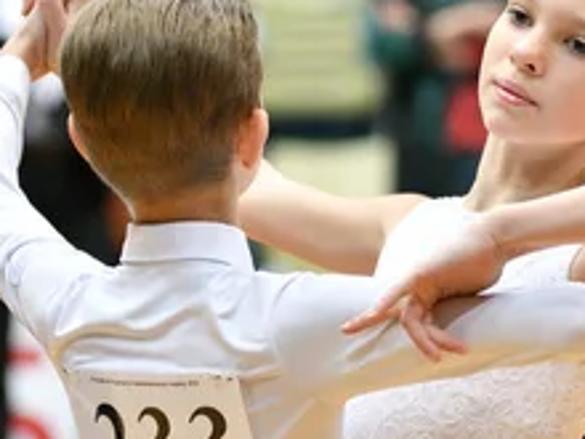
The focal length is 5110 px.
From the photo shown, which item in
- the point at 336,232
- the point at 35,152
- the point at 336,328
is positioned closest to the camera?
the point at 336,328

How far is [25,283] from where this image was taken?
4807 millimetres

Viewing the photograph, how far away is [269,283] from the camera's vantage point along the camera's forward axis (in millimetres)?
4690

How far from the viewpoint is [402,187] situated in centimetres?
1523

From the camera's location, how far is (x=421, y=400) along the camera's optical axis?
5096 millimetres

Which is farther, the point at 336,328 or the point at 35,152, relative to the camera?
the point at 35,152

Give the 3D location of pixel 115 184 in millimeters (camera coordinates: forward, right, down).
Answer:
(4724, -163, -32)

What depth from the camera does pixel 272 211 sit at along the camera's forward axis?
5.56 meters

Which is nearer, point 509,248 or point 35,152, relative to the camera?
point 509,248

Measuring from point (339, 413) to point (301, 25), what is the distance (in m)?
13.6

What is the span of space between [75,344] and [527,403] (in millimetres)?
557

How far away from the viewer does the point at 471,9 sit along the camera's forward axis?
1432 cm

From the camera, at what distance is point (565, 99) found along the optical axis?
201 inches

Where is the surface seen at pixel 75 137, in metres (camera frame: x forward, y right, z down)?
(4.70, -0.20, -0.08)

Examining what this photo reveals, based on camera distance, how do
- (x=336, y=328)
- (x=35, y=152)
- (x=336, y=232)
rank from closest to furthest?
(x=336, y=328) → (x=336, y=232) → (x=35, y=152)

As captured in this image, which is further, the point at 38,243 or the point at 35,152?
the point at 35,152

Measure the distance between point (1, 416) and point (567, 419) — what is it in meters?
9.08

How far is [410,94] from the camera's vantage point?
1510 centimetres

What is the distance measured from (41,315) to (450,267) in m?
0.41

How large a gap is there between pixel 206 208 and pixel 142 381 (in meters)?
0.17

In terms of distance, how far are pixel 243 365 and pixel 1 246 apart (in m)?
0.36

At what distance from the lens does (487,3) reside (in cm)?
1430

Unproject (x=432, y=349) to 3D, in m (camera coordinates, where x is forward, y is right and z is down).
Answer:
(4.55, 0.12, 0.12)
